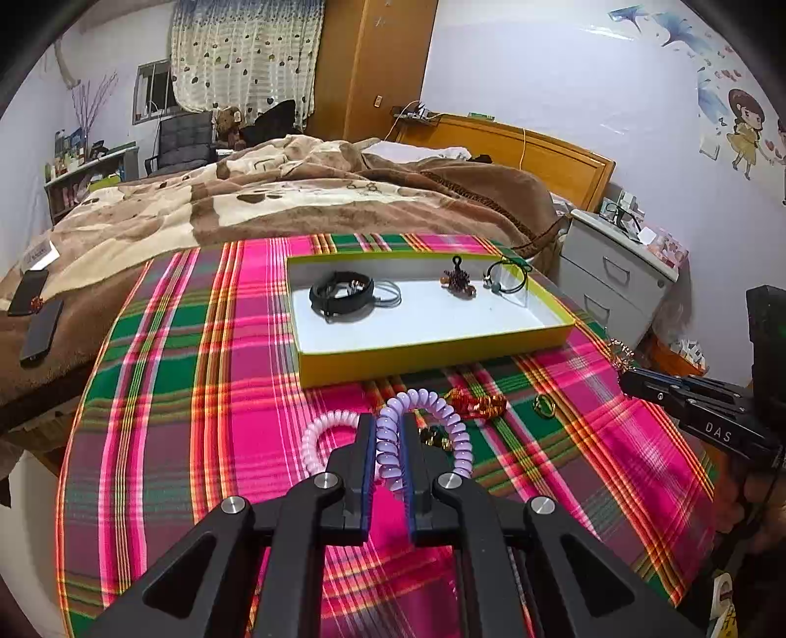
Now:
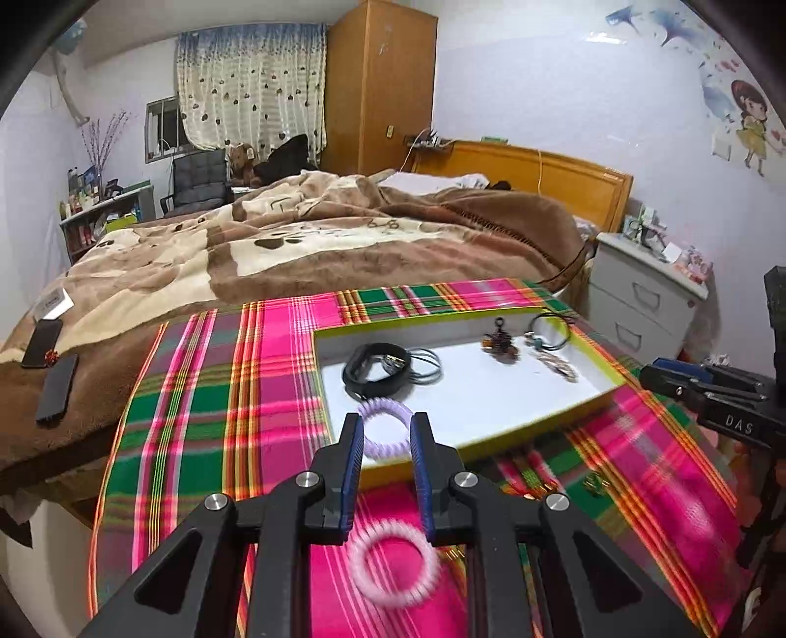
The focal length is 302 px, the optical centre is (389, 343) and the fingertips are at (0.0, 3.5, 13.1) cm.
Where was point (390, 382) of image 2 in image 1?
[351, 301]
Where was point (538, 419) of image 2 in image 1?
[483, 335]
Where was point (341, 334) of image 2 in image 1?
[311, 262]
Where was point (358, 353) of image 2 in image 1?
[325, 277]
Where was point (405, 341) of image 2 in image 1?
[369, 272]
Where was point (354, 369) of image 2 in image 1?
[320, 289]
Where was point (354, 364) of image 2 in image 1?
[321, 285]
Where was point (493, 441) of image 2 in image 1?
[440, 348]
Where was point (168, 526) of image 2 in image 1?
[140, 421]
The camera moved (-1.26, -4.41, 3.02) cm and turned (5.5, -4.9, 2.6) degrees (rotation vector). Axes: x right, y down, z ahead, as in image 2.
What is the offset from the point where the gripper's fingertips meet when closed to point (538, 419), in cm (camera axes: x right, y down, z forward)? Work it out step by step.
Same point in image 1: (483, 335)
Lens distortion: too large to triangulate
Depth ≈ 19.6 cm
Right of the camera ≈ 10.8 cm
Down from the camera ≈ 5.5 cm
Offset = (right, down, depth) - fingertips = (10.8, 5.5, 19.6) - (0.0, 3.5, 13.1) = (10.8, 2.0, 6.5) cm
If I closed now, would that point be between the fingertips? no
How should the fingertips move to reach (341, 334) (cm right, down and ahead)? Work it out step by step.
Same point in image 1: (311, 262)
Lens distortion: too large to triangulate
Depth ≈ 28.5 cm
Right of the camera = (x - centre x) × depth / focal length = (341 - 389) × 28.5 / 302 = -4.5 cm
Down from the camera = (y - centre y) × depth / focal length = (334 - 343) × 28.5 / 302 = -0.8 cm
Offset = (right, down, depth) - fingertips = (-4.5, -0.8, 28.5) - (0.0, 3.5, 13.1) = (-4.5, -4.3, 15.4) cm
If I closed now, would that point be between the fingertips? no
